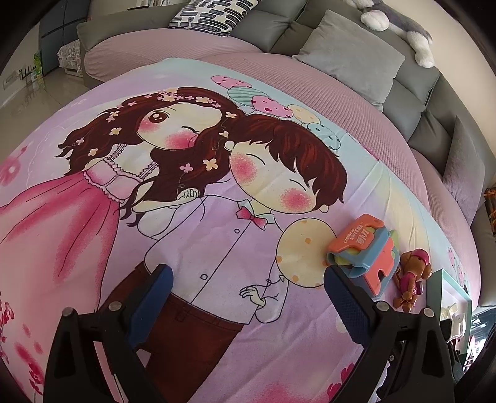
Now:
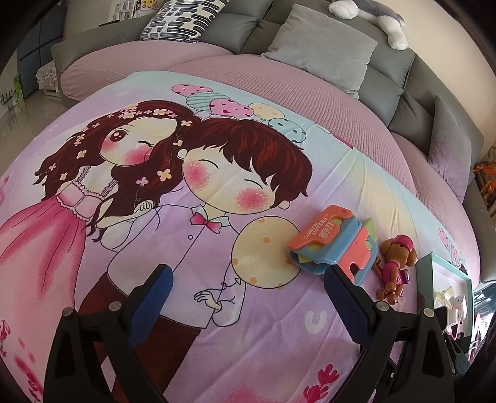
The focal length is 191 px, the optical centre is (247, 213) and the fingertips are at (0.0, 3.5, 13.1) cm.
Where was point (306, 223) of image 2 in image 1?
[342, 228]
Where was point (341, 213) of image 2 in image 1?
[374, 222]
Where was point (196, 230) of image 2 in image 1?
[242, 224]
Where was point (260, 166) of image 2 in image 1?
[303, 168]
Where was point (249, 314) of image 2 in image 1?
[290, 312]
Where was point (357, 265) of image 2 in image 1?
[384, 272]
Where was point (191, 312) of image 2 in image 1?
[236, 307]
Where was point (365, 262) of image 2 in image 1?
[389, 270]
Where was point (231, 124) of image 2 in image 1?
[275, 123]
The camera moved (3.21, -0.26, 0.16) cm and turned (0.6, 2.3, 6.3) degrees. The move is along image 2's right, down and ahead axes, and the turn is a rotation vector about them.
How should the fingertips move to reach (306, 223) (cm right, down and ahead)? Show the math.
Match in image 1: (342, 228)
Lens distortion: too large to triangulate
Depth by eye ≈ 17.2 cm
Right of the camera ≈ 5.5 cm
Down from the camera ≈ 0.9 cm
Offset = (right, down, depth) − fingertips = (5.5, 0.9, 17.2) − (0.0, 3.5, 13.1) = (5.5, -2.6, 4.1) cm
Between the fingers? no
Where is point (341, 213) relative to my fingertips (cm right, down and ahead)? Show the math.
Match in image 1: (374, 222)
Lens distortion: too large to triangulate
Depth by eye ≈ 16.0 cm
Right of the camera ≈ 8.7 cm
Down from the camera ≈ 0.0 cm
Offset = (right, down, depth) − fingertips = (8.7, 0.0, 16.0) − (0.0, 3.5, 13.1) = (8.7, -3.5, 2.9) cm
Between the fingers? no
